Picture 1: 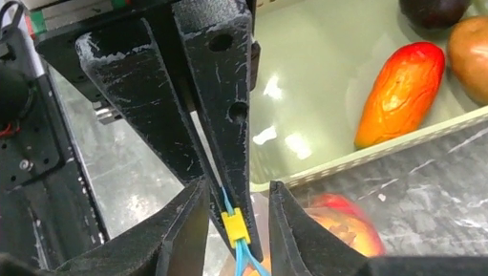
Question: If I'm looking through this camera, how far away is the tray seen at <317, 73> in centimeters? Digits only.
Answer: 42.9

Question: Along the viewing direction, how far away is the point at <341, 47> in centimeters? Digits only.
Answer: 43.2

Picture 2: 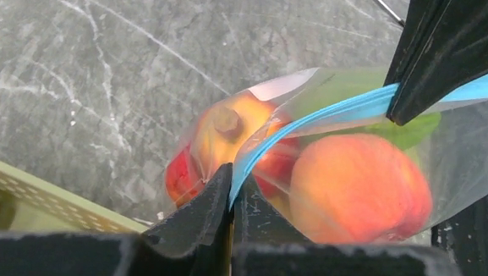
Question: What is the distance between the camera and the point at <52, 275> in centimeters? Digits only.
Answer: 3.2

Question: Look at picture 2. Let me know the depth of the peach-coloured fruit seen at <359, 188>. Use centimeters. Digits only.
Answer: 17.7

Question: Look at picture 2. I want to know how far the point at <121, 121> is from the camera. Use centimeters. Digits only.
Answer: 35.2

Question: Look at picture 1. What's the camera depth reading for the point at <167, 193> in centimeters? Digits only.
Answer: 42.3

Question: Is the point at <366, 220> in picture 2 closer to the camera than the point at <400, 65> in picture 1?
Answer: Yes.

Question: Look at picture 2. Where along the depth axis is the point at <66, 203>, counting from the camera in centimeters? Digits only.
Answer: 24.4

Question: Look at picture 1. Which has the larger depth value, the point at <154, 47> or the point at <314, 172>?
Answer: point at <314, 172>

